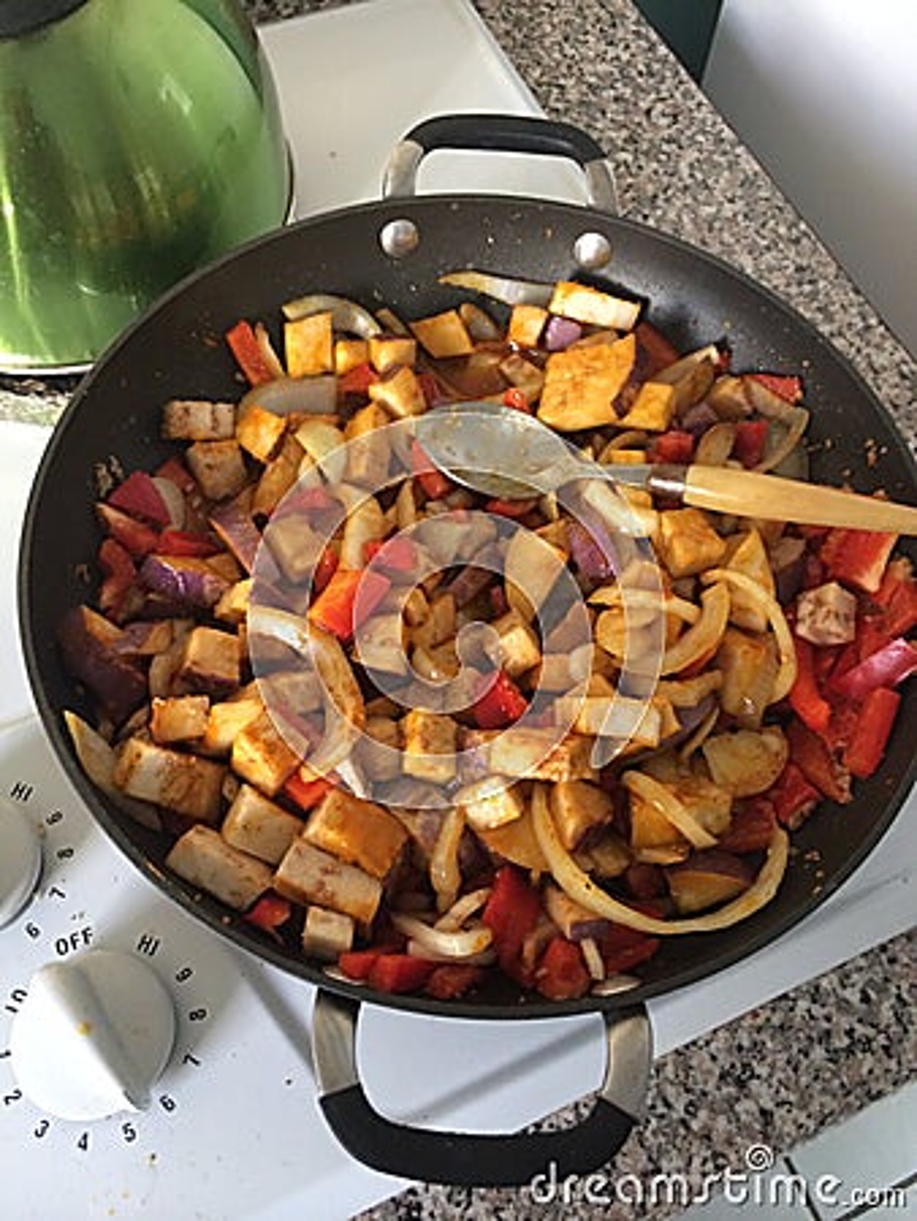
Is the stove control knob at 93,1035 in excess of 100 cm from the lens? Reply YES or NO.
NO.
If I drew a straight line from the sliced onion at 638,918 to the black pan handle at 465,1146, how long would it be? Give it in cm. Just the number.
10.9
distance camera the red bell pepper piece at 511,915
Give it in cm. Just the number.
79.9
